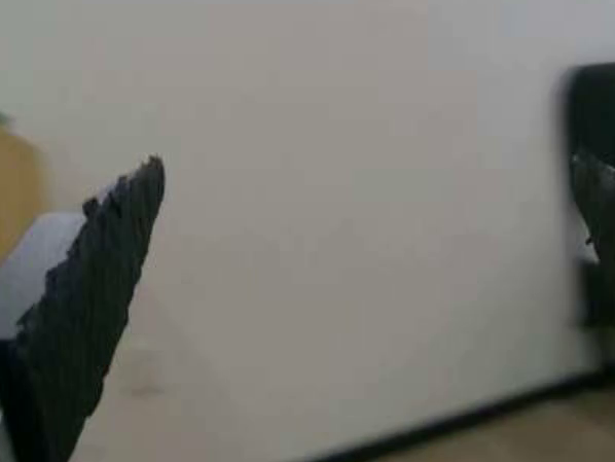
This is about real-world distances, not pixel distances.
The spot at (464, 401) and the spot at (291, 227) sit about 69cm from each other.
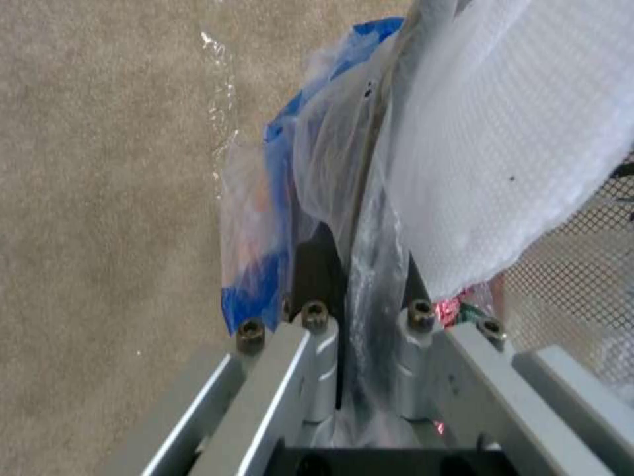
The spot at (41, 442) and the spot at (179, 223) sit about 25cm from each other.
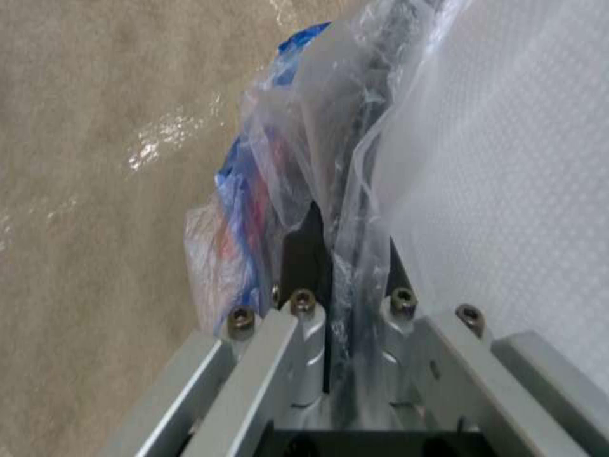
The spot at (39, 317) and the spot at (121, 135) sit about 20cm from each other.
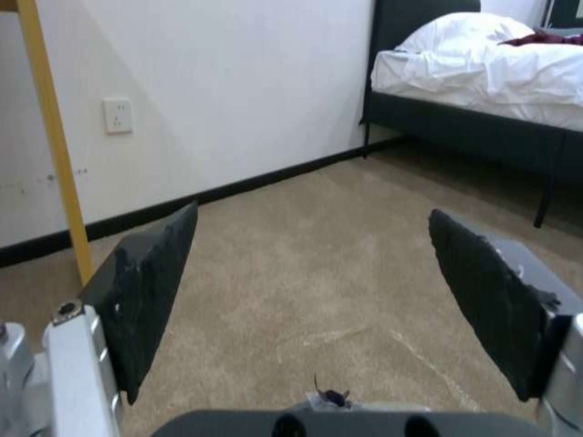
The spot at (136, 28) and the spot at (453, 56) sit about 145cm from each other.
